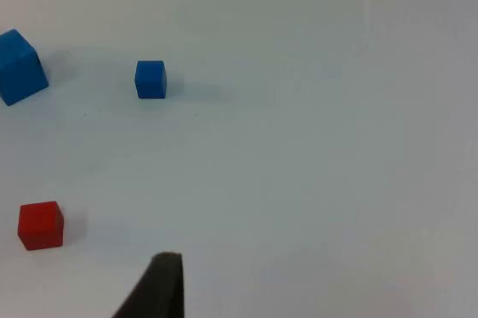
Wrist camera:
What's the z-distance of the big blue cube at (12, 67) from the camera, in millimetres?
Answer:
527 mm
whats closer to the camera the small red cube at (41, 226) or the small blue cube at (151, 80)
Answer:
The small red cube
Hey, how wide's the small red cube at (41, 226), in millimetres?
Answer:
39 mm
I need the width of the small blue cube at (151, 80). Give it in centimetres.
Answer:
3.3 cm
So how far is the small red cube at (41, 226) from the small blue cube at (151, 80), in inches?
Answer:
7.5 in
